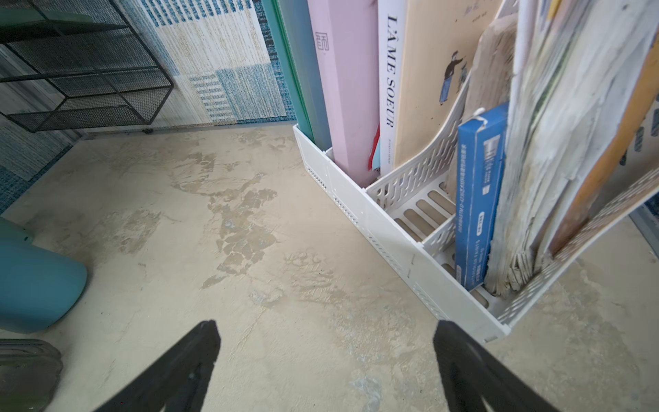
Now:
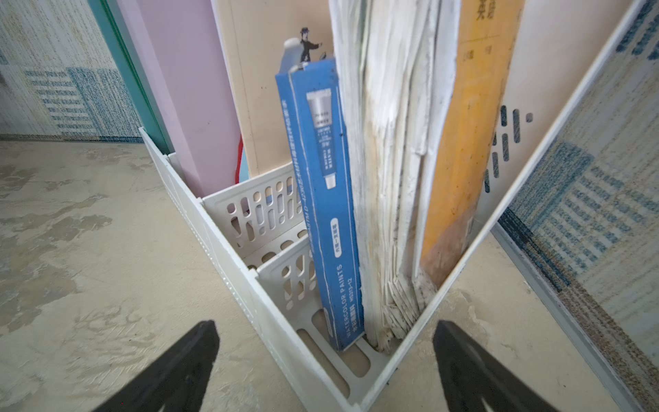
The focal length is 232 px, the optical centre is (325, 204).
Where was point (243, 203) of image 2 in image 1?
[386, 187]
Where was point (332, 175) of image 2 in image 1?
[487, 186]
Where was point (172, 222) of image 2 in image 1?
[316, 193]
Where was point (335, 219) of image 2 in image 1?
[482, 212]
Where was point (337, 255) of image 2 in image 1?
[478, 234]
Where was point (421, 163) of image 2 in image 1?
[568, 183]
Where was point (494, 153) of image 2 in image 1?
[640, 130]
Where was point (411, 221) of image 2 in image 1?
[548, 217]
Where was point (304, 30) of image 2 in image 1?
[454, 53]
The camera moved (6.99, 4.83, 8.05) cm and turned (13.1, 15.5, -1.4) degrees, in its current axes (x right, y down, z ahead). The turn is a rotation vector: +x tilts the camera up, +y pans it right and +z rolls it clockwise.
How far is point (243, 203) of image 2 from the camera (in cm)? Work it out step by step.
Match in image 1: (386, 187)
Lens distortion: small
Corrected for the turn = (386, 187) rotated by (-13.1, -15.5, 1.4) degrees = (322, 241)
Parallax in x = 322 - 243 = 79 px
Pixels from centre = 322 - 325 = -3 px
Depth = (focal length * move right - pixels from centre * move ahead) / parallax = (232 * 6.99 - (-3) * 8.05) / 79 = (1621.68 - (-24.15)) / 79 = 1645.83 / 79 = 20.8 cm
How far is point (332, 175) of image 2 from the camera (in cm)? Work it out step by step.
Match in image 1: (487, 186)
Lens distortion: small
Corrected for the turn = (487, 186) rotated by (-13.1, -15.5, 1.4) degrees = (407, 241)
Parallax in x = 407 - 332 = 75 px
Pixels from centre = 407 - 325 = 82 px
Depth = (focal length * move right - pixels from centre * move ahead) / parallax = (232 * 6.99 - 82 * 8.05) / 75 = (1621.68 - 660.1) / 75 = 961.58 / 75 = 12.8 cm
